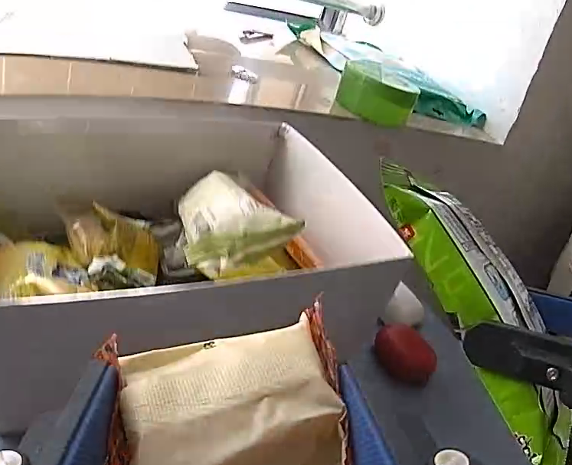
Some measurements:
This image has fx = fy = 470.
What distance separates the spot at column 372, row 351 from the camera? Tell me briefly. About 41.0 cm.
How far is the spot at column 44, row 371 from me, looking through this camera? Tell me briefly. Maybe 21.6 cm.
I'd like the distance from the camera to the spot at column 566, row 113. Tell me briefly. Depth: 74.9 cm.
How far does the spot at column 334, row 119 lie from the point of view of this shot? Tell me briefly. Close to 54.0 cm.
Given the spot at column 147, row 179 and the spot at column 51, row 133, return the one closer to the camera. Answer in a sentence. The spot at column 51, row 133 is closest.
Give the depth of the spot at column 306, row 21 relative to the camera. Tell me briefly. 103.9 cm.
